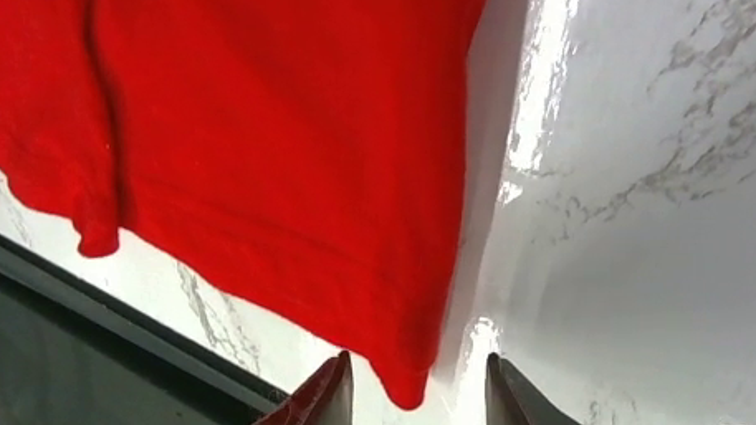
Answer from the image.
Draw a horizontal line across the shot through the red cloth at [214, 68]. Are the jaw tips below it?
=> yes
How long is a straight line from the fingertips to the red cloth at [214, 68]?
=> 9.2 centimeters
